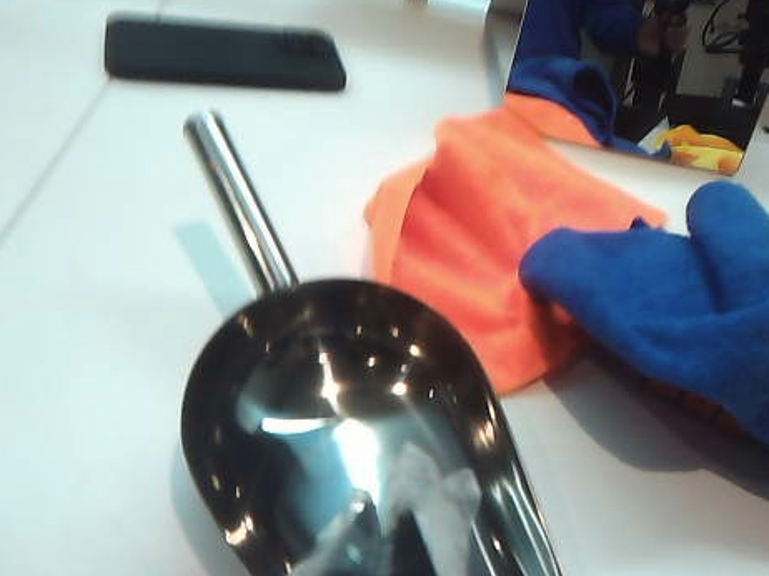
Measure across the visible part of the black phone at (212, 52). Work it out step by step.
True size ≈ 16.1 cm
Endpoints: (104, 44), (340, 62)
Size in pixels = sqrt((340 - 104)^2 + (62 - 44)^2) = 237 px
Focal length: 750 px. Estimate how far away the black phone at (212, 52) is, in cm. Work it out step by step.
Depth = focal length * true size / size in pixels = 750 * 16.1 / 237 = 50.9 cm
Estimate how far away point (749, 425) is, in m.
0.326
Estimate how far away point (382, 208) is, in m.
0.409
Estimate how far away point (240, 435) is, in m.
0.272
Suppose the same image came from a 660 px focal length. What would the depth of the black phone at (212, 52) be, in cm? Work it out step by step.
Depth = focal length * true size / size in pixels = 660 * 16.1 / 237 = 44.8 cm
